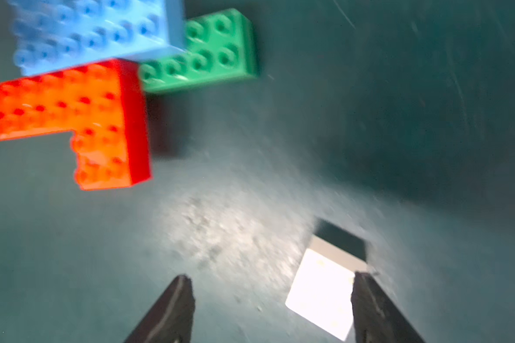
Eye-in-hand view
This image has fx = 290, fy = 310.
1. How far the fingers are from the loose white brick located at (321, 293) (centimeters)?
6.8 cm
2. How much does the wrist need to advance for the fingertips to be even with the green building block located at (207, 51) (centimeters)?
9.8 cm
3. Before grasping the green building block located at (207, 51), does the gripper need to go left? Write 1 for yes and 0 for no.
1
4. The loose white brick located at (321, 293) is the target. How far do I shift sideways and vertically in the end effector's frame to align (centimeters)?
3.1 cm right / 4.9 cm down
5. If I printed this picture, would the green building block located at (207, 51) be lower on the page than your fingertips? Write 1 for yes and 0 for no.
0
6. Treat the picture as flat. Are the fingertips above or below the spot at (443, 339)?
above
